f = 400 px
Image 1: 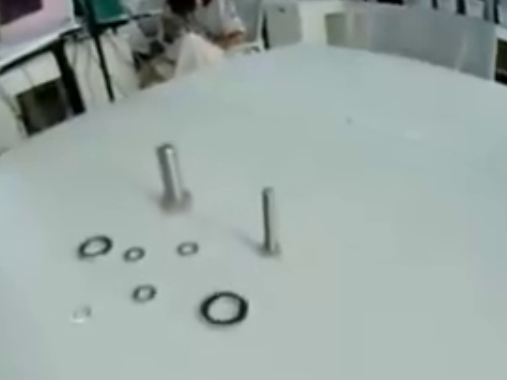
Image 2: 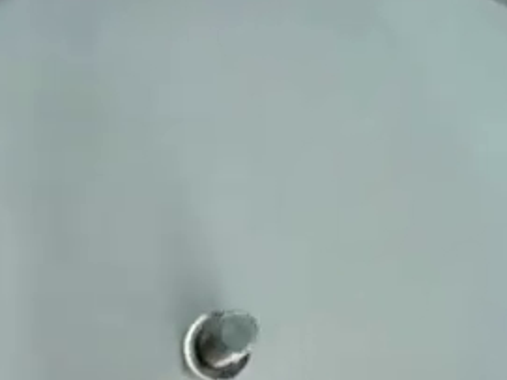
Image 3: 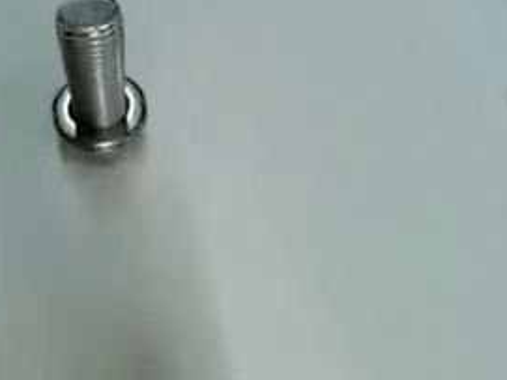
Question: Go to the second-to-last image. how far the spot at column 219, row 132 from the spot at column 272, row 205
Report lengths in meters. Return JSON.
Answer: {"answer_m": 0.062}

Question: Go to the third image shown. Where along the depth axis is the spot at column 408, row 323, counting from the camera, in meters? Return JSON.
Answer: {"answer_m": 0.160}

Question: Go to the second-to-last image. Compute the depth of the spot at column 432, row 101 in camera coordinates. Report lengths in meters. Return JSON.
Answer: {"answer_m": 0.354}

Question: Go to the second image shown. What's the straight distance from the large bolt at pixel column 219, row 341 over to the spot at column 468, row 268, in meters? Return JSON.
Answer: {"answer_m": 0.222}

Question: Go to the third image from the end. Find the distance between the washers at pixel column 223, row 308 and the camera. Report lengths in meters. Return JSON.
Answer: {"answer_m": 0.276}

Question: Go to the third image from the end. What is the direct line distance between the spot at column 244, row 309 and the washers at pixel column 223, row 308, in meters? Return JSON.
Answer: {"answer_m": 0.015}

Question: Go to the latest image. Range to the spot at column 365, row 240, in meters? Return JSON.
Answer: {"answer_m": 0.169}

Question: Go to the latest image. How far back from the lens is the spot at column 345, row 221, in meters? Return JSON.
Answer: {"answer_m": 0.169}

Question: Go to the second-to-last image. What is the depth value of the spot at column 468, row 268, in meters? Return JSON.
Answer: {"answer_m": 0.271}

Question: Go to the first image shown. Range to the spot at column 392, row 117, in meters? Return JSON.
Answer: {"answer_m": 0.615}

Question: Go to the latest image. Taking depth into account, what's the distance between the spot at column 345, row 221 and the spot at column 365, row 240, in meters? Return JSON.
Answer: {"answer_m": 0.012}

